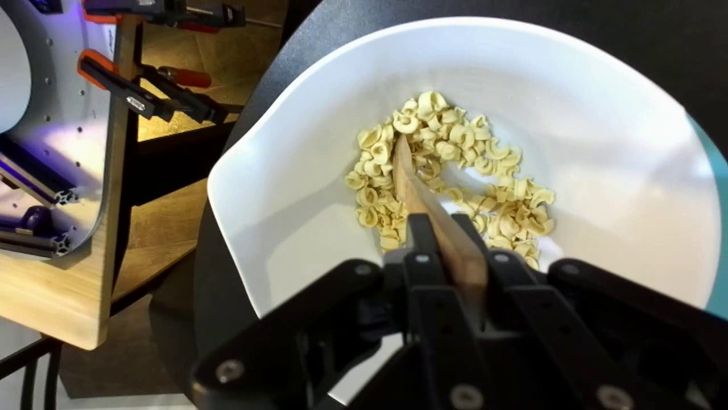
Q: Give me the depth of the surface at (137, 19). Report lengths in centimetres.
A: approximately 42.7 centimetres
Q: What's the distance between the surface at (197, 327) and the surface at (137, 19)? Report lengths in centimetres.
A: approximately 36.0 centimetres
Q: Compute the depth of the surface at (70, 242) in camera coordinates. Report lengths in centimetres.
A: approximately 50.1 centimetres
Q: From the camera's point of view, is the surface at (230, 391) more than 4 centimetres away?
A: yes
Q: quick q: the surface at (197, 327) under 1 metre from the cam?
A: yes
